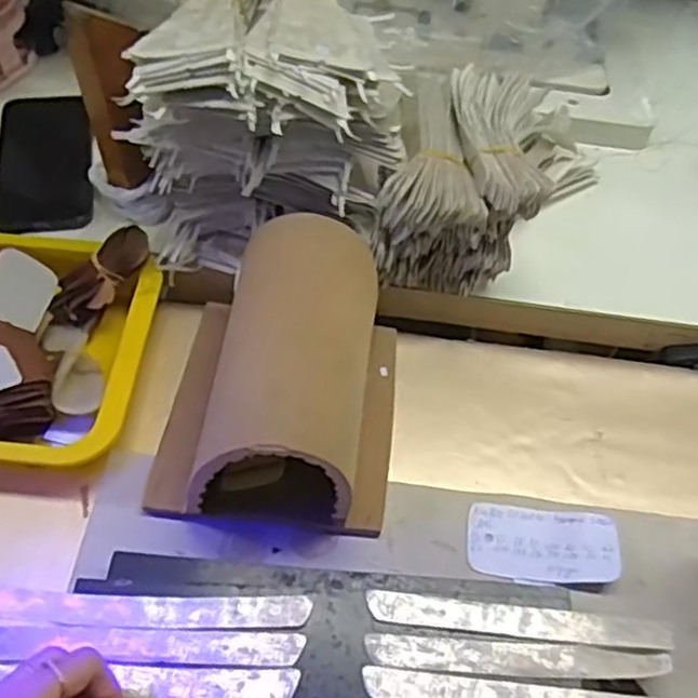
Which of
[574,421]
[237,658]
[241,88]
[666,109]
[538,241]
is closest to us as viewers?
[237,658]

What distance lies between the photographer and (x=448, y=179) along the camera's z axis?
1.743ft

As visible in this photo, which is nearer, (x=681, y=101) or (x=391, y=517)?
(x=391, y=517)

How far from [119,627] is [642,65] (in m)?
0.750

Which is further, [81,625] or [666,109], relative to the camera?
[666,109]

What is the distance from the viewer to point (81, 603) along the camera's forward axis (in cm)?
43.7

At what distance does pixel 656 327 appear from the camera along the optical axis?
0.611 metres

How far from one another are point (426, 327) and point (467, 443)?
105mm

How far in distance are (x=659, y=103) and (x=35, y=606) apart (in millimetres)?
734

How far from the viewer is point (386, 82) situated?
1.639ft

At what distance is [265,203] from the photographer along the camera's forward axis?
0.601 metres

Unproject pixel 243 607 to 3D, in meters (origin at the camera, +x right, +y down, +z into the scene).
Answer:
(-0.063, 0.154, 0.442)

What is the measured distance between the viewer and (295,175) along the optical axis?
555 mm

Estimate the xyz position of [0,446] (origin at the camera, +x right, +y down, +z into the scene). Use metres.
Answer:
(-0.242, 0.068, 0.514)

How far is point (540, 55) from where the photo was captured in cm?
74.5

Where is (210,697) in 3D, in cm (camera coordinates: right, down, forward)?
(-7.7, 19.4, 41.2)

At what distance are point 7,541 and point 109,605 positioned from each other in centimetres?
11.1

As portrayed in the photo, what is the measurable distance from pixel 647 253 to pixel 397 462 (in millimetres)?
301

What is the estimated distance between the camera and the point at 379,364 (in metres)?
0.588

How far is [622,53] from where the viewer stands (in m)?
0.811

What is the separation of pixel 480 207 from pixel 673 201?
0.870ft

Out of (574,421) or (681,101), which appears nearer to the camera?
(574,421)

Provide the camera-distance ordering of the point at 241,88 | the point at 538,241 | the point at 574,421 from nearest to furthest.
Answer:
the point at 241,88
the point at 574,421
the point at 538,241
